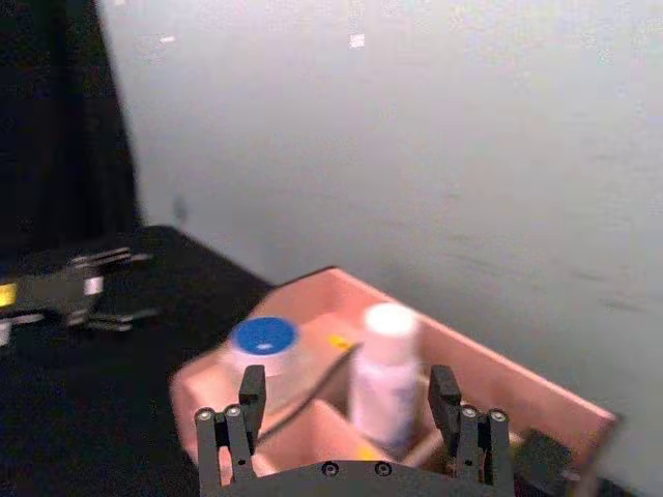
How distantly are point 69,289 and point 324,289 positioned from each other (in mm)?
251

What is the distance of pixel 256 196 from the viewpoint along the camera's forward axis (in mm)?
647

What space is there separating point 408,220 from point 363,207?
0.065 m

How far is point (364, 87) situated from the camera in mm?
439

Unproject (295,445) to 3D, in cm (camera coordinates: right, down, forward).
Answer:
(-2.5, 15.1, 31.1)

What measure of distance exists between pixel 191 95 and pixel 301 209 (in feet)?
1.022

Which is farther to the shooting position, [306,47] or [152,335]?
[152,335]

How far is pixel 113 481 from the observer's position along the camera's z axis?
35.5 cm

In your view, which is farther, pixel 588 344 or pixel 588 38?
pixel 588 344

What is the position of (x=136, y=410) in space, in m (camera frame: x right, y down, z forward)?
(-0.204, 0.171, 0.428)

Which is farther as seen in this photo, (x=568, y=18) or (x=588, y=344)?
(x=588, y=344)

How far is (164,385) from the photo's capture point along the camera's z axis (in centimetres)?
46.4

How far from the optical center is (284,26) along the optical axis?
494 millimetres

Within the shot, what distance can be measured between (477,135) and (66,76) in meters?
0.865

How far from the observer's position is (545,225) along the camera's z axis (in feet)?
1.143

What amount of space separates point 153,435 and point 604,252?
0.441 metres

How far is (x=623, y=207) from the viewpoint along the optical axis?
0.305m

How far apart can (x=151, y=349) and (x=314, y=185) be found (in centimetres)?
29.9

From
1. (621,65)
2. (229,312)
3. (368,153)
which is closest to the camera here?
(621,65)

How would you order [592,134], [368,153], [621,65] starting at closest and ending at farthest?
[621,65]
[592,134]
[368,153]

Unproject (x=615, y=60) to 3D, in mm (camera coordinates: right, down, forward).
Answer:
(200, -131, 282)

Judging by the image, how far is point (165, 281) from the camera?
0.683 m

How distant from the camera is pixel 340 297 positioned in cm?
43.8
